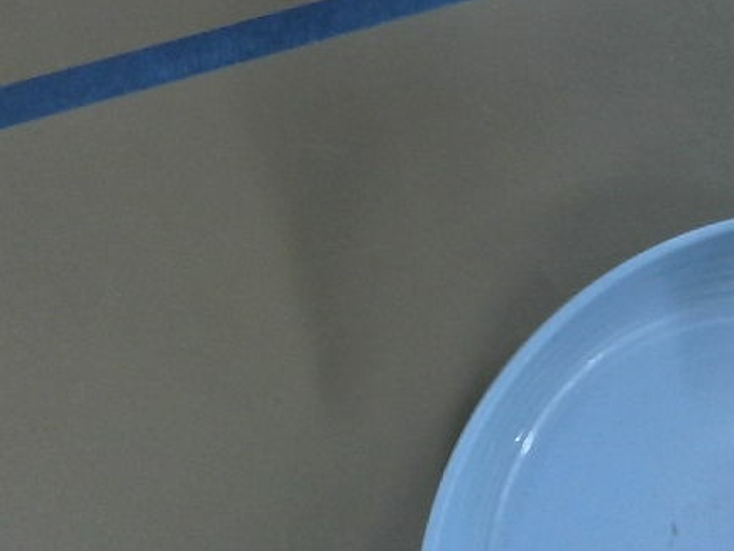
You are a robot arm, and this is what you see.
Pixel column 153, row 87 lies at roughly 196 millimetres from the camera.
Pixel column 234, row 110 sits 199 millimetres from the camera.
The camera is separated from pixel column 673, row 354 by 207 millimetres.
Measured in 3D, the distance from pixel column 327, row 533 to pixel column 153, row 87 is 124 millimetres.
